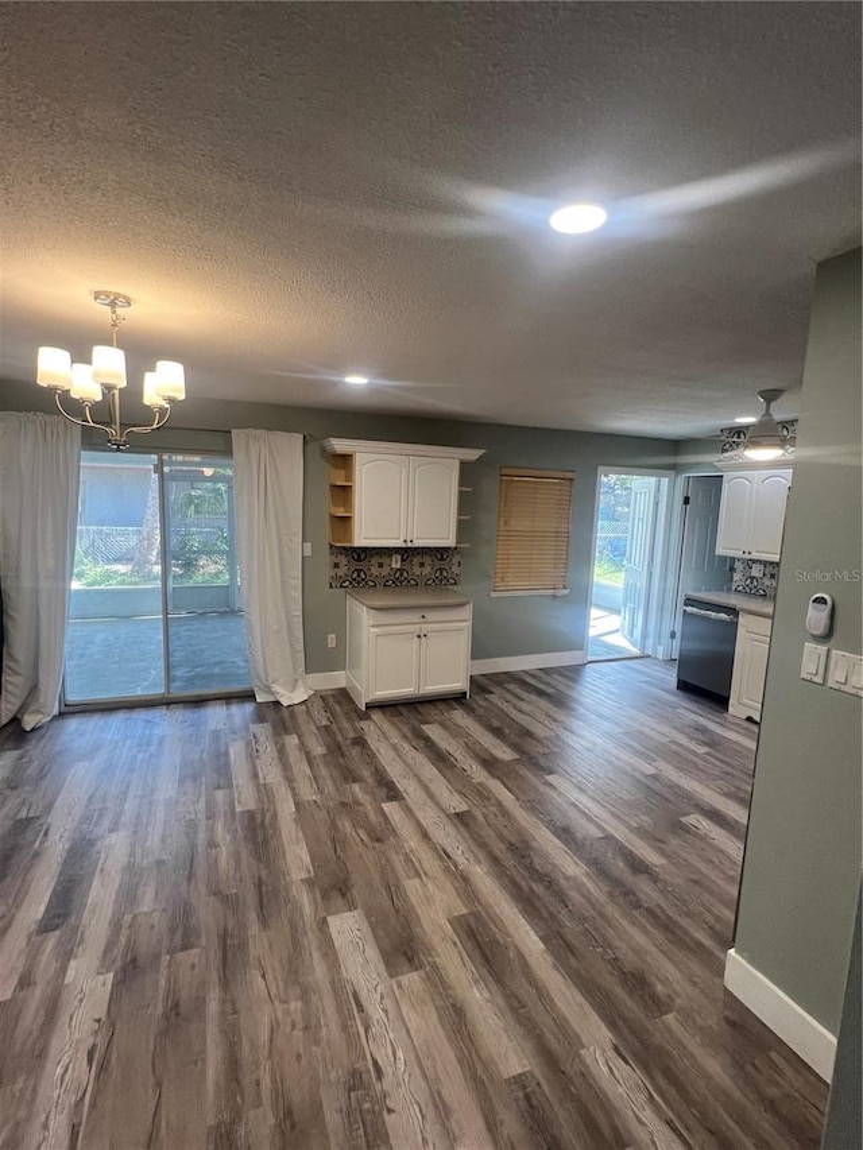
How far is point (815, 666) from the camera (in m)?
1.584
